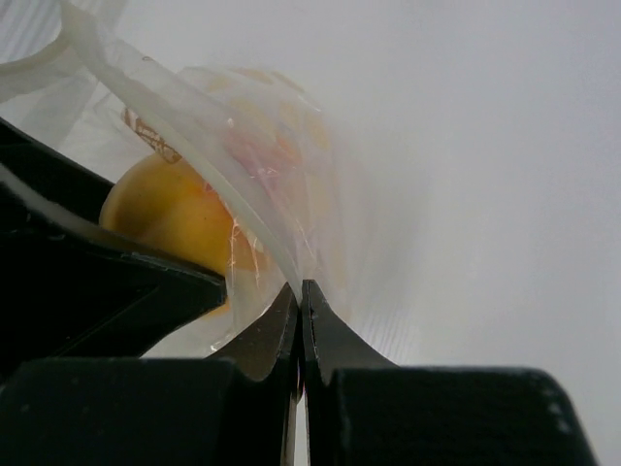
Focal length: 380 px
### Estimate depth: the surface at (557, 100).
From the lens, the surface at (557, 100) is about 36.6 cm away.

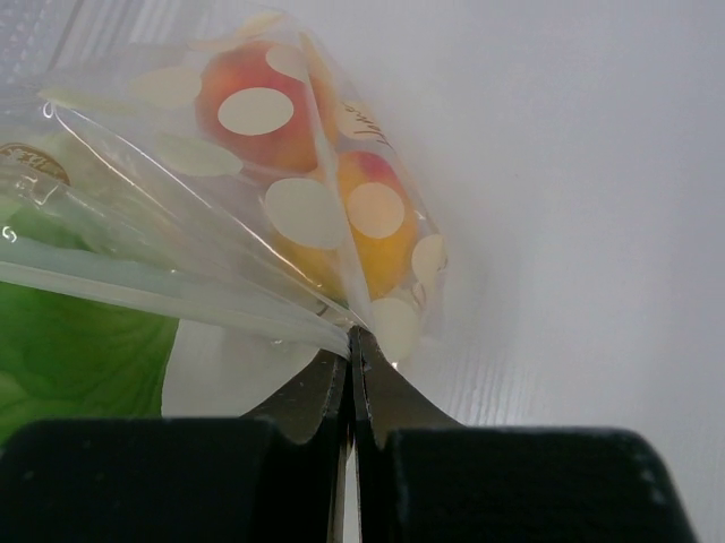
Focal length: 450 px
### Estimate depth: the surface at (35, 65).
From the lens, the surface at (35, 65) is about 31.1 cm away.

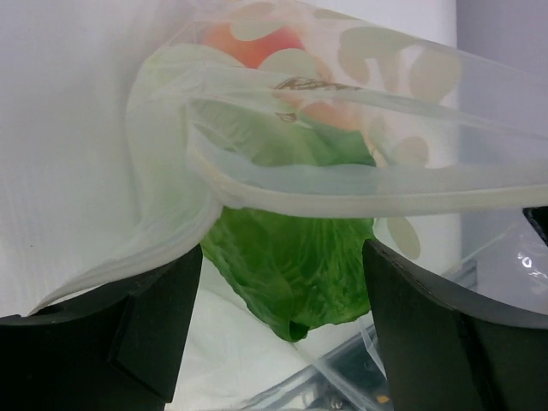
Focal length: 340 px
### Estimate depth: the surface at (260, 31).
From the lens, the surface at (260, 31) is about 28.5 cm away.

